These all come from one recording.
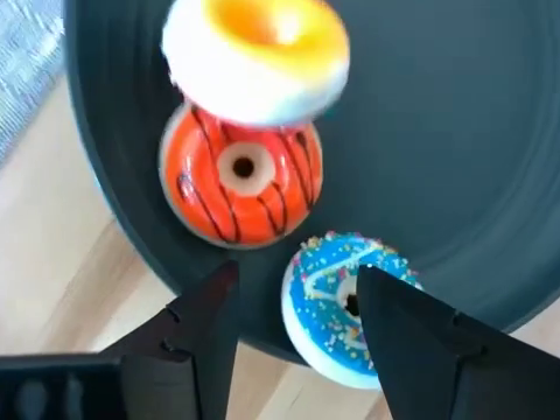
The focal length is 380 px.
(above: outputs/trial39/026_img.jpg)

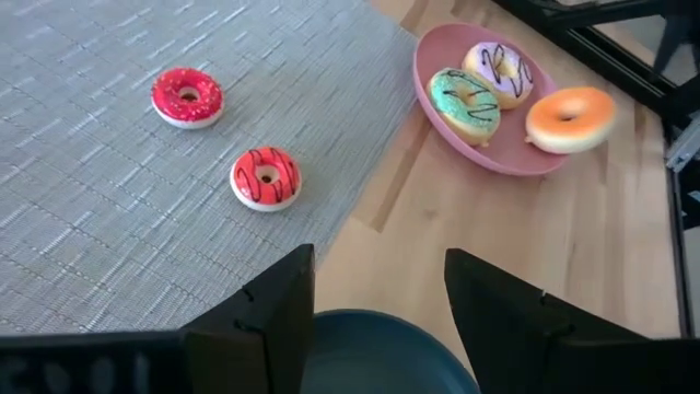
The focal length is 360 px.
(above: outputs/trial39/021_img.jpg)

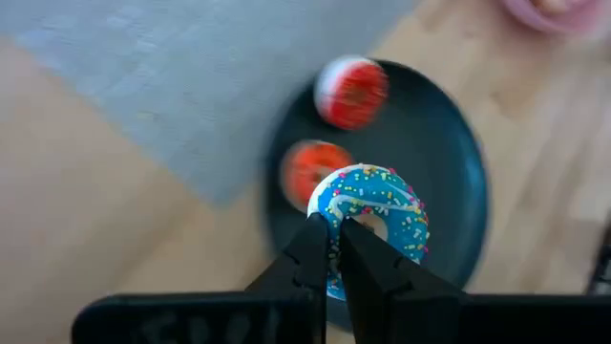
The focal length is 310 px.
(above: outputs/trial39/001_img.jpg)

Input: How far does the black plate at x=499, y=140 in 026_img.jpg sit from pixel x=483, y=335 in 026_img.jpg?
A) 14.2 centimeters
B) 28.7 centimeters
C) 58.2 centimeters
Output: A
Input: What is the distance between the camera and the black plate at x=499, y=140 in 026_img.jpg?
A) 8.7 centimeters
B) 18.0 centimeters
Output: B
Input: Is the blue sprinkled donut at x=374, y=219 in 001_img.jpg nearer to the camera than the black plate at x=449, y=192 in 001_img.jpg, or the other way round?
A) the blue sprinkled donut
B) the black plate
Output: A
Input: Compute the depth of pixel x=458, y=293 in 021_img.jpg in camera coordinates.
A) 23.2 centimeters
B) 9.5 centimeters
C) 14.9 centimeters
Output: B
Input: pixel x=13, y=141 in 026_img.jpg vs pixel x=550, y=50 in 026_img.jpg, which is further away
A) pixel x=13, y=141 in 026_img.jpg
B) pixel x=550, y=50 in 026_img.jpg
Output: B
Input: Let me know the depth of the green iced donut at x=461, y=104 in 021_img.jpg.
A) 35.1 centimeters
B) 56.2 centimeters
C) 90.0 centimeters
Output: A
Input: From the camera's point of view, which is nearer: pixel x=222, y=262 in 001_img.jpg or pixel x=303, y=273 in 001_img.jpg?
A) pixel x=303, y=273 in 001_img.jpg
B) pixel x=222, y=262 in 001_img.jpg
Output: A
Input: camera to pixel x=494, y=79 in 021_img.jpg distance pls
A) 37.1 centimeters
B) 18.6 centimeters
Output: A
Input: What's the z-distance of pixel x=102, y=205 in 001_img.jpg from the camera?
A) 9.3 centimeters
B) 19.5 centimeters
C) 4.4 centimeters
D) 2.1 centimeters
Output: B
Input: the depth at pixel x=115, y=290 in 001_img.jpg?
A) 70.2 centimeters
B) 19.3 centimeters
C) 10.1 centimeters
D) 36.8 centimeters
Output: B
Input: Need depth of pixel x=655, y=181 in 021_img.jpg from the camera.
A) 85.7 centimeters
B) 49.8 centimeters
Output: B
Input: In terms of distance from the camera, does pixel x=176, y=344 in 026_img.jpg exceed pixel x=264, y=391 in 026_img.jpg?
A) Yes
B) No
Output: B
